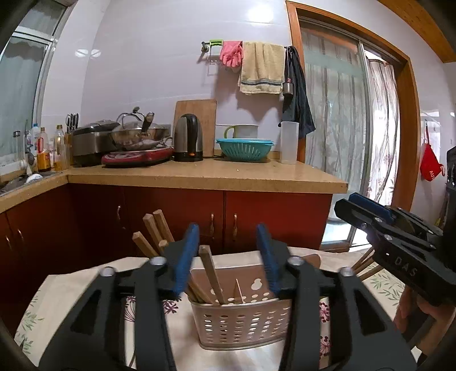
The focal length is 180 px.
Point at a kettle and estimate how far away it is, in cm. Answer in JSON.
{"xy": [188, 137], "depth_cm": 77.2}
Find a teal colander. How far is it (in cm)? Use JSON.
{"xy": [245, 148], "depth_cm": 79.0}
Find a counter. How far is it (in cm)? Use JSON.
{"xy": [199, 174], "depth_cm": 55.2}
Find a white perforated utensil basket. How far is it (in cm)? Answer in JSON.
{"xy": [242, 322], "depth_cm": 16.4}
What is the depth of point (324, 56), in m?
1.03
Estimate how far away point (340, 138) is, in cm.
118.1
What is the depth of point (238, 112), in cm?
100.3
